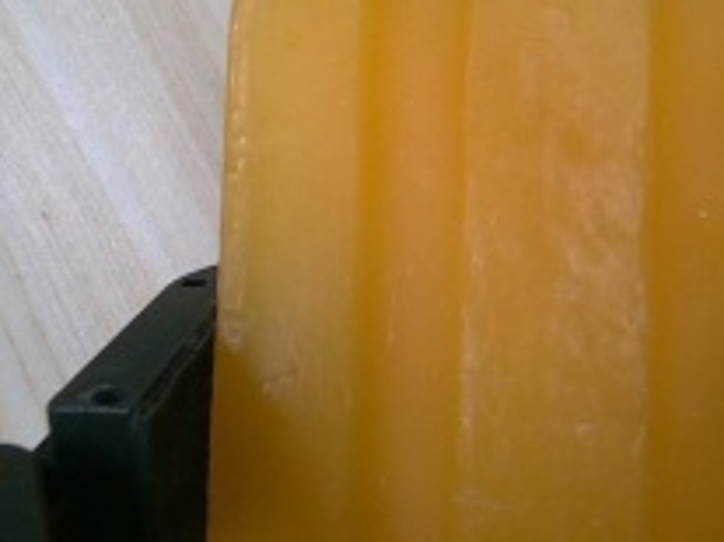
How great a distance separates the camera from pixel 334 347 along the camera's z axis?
74mm

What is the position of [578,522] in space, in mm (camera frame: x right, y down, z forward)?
(20, 24, 70)

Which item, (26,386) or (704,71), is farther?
(26,386)

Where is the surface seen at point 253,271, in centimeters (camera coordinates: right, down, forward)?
(-1.0, 0.0, 7.5)

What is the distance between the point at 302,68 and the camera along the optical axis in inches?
2.96

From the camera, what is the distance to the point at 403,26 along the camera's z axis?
0.246 feet

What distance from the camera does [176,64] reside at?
0.475 ft

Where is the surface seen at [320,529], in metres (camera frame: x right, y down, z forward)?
(-0.004, 0.025, 0.074)

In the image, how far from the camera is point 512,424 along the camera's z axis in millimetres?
71

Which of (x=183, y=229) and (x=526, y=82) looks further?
(x=183, y=229)

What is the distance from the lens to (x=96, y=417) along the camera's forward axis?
0.217 feet

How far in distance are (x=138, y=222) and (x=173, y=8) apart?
1.59 inches

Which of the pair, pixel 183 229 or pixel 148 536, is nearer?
pixel 148 536

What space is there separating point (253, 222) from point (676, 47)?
4.5cm

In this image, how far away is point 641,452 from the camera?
0.229 ft

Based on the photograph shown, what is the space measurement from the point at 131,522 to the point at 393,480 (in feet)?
0.077

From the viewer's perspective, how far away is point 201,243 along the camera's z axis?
0.467 ft

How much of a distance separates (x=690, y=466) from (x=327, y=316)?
38 millimetres

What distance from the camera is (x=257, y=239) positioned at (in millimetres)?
75
